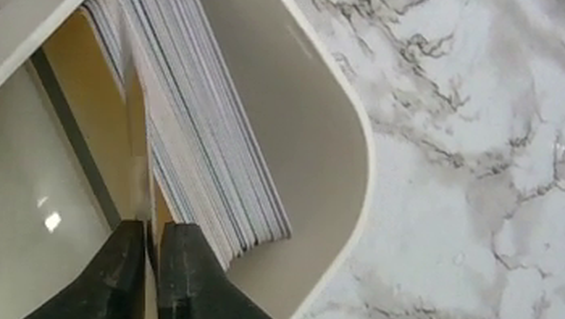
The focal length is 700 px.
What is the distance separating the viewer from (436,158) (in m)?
0.339

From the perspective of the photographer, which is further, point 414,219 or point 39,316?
point 414,219

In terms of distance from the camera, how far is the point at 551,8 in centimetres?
38.5

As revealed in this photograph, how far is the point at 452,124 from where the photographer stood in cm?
34.4

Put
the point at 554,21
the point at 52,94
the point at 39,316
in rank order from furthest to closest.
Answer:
the point at 554,21
the point at 52,94
the point at 39,316

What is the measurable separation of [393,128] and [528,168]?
0.104 metres

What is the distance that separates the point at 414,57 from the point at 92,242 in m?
0.170

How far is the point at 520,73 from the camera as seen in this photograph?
1.224 ft

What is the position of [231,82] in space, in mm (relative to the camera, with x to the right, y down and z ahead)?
(-15, -21, 193)

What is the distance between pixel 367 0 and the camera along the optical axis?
303 mm

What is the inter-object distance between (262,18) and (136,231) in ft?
0.262

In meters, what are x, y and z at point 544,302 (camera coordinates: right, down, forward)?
(0.141, 0.078, 0.405)

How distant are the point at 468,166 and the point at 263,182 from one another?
0.178m

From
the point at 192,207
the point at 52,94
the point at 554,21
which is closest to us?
the point at 192,207

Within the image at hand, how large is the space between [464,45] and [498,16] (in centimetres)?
2.9

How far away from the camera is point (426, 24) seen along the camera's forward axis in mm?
327

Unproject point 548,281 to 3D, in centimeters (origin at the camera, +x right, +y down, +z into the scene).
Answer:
(14.3, 6.6, 40.4)

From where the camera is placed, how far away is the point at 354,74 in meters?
0.302

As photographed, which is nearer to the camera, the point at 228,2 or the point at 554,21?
the point at 228,2

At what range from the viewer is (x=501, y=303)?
380 millimetres

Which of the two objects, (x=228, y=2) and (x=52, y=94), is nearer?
(x=228, y=2)

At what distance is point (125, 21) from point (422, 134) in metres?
0.190

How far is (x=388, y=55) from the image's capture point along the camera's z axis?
31.3 centimetres
